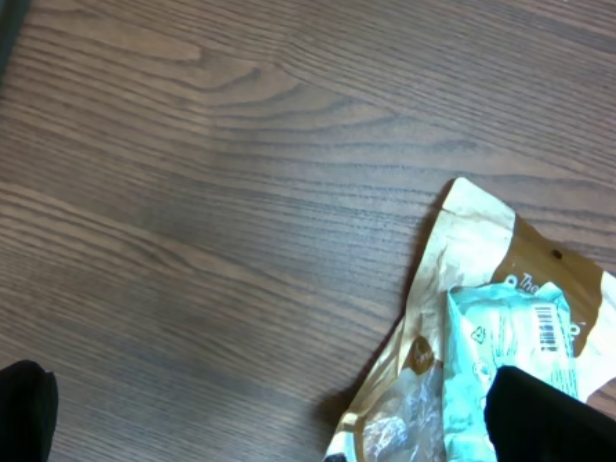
the teal packet at <507, 329> lateral side - Right.
TCP to the teal packet at <507, 329> along tool axis - 119 millimeters.
